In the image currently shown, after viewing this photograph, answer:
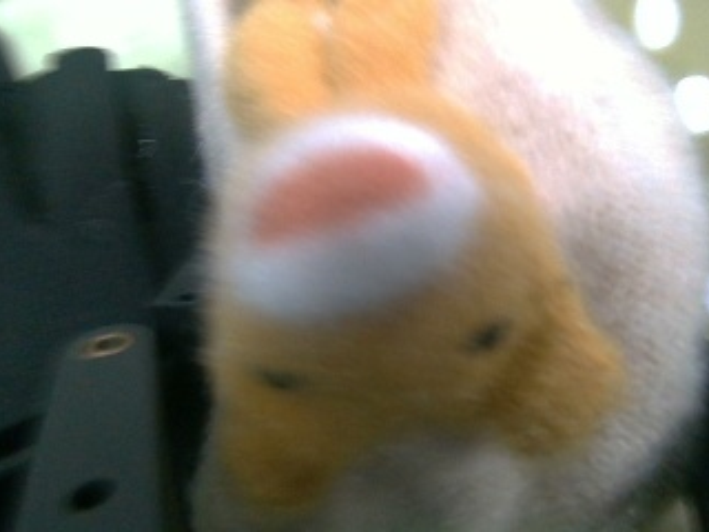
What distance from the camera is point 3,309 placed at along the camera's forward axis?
96 mm

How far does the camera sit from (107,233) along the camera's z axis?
10.0cm

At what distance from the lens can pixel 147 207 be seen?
10.7 centimetres

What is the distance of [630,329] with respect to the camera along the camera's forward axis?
0.063m

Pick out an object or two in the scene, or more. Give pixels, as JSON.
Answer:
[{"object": "plush toy", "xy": [428, 333]}]

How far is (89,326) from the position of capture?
9.2cm

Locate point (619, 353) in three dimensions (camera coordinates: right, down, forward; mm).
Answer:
(36, 12, 63)

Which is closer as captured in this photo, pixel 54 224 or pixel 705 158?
pixel 705 158

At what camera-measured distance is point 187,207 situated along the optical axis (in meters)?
0.105

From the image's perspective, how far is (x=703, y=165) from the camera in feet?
0.210

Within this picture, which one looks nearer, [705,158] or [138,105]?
[705,158]

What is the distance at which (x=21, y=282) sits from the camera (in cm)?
9.8

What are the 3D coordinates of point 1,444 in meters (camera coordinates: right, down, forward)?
(-0.059, 0.030, 0.083)

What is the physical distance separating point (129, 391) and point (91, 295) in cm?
4.1
